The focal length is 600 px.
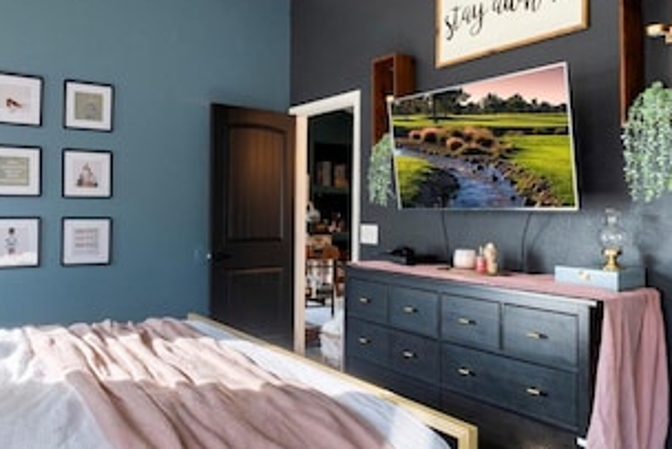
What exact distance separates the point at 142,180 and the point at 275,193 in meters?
1.02

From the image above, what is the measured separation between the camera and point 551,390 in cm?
241

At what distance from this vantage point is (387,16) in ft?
13.0

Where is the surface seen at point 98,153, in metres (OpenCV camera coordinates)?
(-1.70, -0.50, 4.20)

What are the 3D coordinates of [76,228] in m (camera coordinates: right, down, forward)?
(-1.83, 0.03, 4.14)

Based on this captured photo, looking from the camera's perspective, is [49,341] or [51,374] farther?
[49,341]

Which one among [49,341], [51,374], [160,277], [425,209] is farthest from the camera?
[160,277]

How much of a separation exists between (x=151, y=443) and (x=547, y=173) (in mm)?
2069

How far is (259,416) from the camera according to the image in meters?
1.67

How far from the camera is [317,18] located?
4615mm

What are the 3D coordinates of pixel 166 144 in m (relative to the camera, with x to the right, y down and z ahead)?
(-1.28, -0.60, 4.46)

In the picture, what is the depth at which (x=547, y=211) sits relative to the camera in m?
2.99

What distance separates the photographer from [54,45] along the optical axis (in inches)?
158

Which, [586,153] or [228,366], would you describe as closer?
[228,366]

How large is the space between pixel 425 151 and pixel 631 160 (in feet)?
3.48

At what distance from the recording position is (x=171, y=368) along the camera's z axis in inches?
82.6

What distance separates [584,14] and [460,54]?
75 centimetres

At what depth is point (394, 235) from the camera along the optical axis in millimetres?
4008

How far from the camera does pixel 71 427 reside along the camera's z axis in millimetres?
1579

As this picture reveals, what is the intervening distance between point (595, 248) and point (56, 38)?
3.60 metres

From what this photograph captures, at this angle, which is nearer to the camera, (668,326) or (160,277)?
(668,326)

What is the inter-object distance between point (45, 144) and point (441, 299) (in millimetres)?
2868

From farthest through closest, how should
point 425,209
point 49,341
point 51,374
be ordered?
point 425,209
point 49,341
point 51,374
